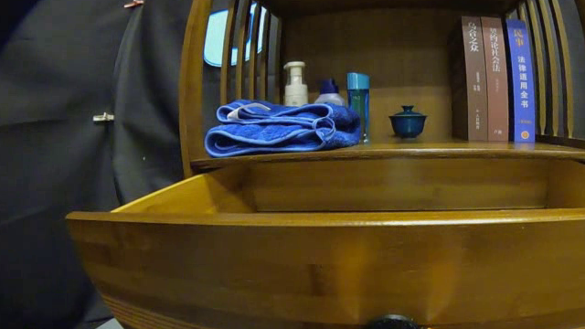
Input: What's the distance from my viewpoint to the folded blue towel at (281, 128), in centimeters? A rough figure will do. Return JSON.
Output: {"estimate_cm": 35}
Input: What's the spatial distance between the small blue-capped bottle at (328, 91) and the folded blue towel at (281, 128), in centimeters? A rough figure will do. Return JSON.
Output: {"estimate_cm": 25}
Input: How far is the small blue-capped bottle at (328, 91) from me, looking through this camera, in centimeters? A rough figure will do. Return JSON.
Output: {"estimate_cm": 56}
Input: From the camera, how far is the lidded blue cup at (408, 122), in centimeters? A rough figure will do. Return JSON.
Output: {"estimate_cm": 51}
Input: how far is it the lidded blue cup at (408, 122) to point (226, 78)
(in centimeters) A rough figure will do. Return JSON.
Output: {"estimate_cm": 33}
